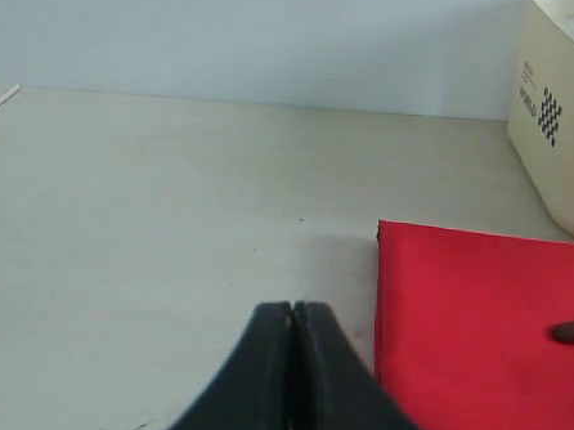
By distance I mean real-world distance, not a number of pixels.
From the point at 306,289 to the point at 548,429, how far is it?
17.3 cm

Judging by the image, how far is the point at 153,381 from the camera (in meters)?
0.372

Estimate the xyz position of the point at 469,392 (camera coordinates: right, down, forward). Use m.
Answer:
(0.100, 0.096, 0.354)

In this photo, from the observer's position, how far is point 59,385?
1.210 ft

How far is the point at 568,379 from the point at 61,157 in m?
0.465

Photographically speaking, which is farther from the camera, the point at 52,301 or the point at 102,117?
the point at 102,117

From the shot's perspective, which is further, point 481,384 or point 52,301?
point 52,301

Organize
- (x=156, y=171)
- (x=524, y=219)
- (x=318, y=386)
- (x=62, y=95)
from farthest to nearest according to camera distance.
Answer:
1. (x=62, y=95)
2. (x=156, y=171)
3. (x=524, y=219)
4. (x=318, y=386)

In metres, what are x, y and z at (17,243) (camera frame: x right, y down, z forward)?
(-0.203, 0.021, 0.484)

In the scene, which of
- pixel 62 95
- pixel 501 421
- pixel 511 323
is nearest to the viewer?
pixel 501 421

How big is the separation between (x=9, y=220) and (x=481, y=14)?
0.487 metres

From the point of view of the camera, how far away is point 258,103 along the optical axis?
726mm

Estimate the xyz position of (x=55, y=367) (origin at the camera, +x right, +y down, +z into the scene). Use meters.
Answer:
(-0.135, 0.089, 0.380)

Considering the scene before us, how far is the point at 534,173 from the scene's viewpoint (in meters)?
0.563

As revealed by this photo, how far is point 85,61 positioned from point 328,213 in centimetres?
36.3

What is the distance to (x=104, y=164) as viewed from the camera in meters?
0.595

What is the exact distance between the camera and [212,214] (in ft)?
1.717

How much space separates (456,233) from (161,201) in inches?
9.57

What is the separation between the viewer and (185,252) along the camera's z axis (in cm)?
47.8

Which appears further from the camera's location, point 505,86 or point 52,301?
point 505,86

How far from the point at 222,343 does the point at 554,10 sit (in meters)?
0.473

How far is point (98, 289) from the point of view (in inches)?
17.36

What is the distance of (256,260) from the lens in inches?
18.57
